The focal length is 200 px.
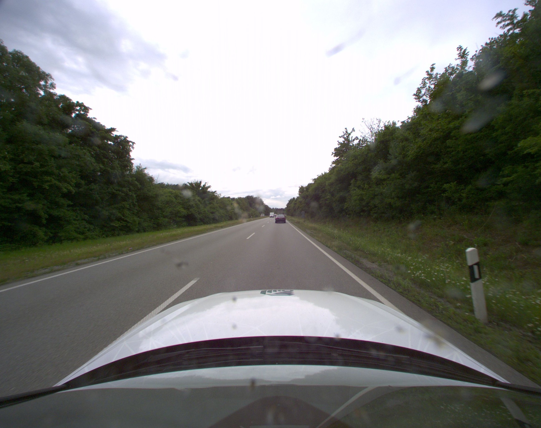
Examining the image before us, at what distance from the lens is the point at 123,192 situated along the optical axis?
22016 mm

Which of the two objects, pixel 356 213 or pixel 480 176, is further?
pixel 356 213

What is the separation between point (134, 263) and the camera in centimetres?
651

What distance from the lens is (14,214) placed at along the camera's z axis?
12340 mm

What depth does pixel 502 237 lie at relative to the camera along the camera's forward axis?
6446 mm

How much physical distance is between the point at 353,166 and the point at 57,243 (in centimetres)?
2302

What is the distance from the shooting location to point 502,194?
7.54 metres

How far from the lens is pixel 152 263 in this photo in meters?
6.63

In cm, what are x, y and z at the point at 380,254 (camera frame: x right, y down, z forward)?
(377, 146, 719)

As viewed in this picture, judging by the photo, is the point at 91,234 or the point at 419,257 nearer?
the point at 419,257

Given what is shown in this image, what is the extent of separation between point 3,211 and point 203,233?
37.6ft

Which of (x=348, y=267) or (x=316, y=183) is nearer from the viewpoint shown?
(x=348, y=267)

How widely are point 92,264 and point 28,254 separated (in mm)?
8528

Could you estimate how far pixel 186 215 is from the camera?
111 feet

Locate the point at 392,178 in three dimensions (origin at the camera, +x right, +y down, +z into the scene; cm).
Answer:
(841, -236, 1435)

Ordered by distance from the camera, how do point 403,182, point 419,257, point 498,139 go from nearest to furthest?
1. point 419,257
2. point 498,139
3. point 403,182

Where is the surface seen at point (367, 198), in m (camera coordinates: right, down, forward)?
(7.04, -1.07, 15.38)

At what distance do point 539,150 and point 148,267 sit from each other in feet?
38.3

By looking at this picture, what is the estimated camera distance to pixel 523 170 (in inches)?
239

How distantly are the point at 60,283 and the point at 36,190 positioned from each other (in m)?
14.3

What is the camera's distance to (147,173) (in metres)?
29.0

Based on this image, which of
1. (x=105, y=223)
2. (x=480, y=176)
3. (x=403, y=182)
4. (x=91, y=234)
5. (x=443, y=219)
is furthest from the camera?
(x=105, y=223)

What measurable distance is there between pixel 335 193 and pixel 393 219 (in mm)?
9984
